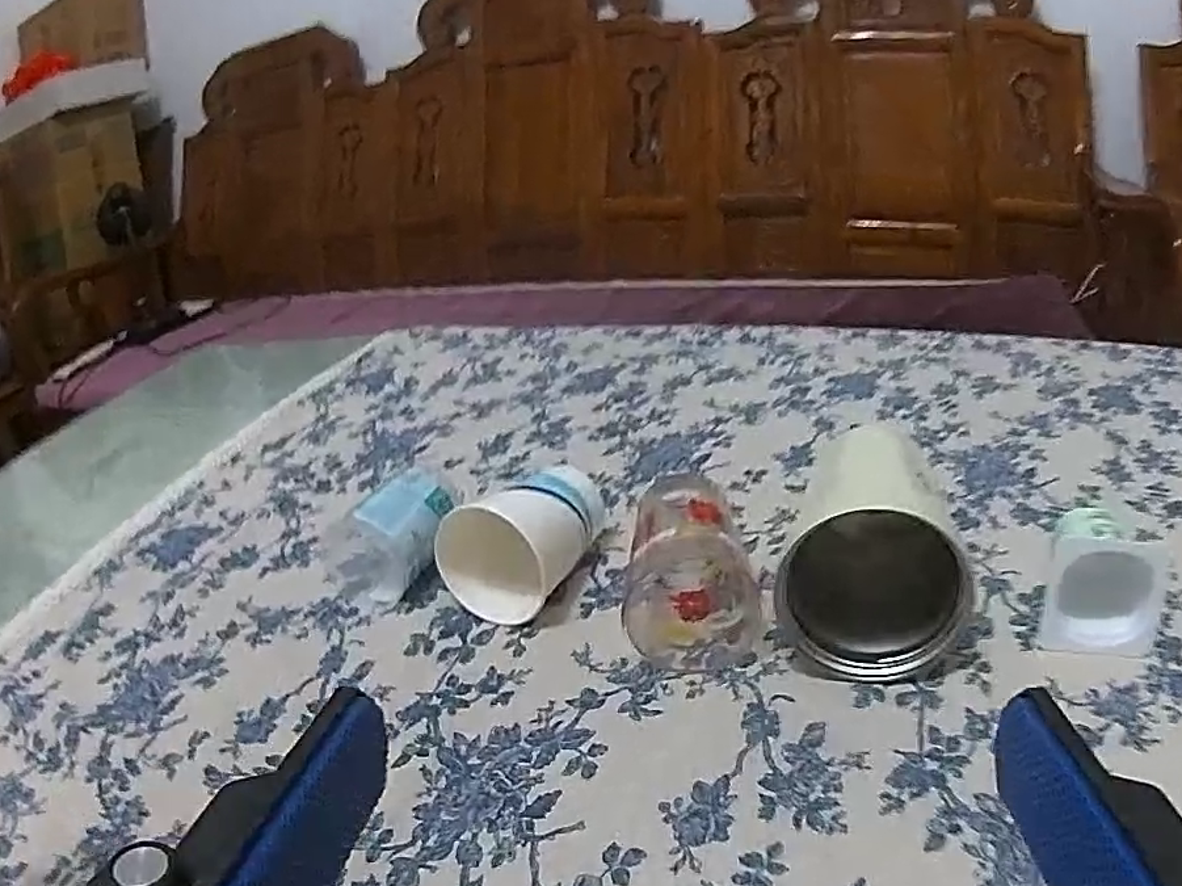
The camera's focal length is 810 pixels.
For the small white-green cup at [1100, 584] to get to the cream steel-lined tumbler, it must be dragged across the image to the left.
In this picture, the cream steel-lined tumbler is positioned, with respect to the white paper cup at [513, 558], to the right.
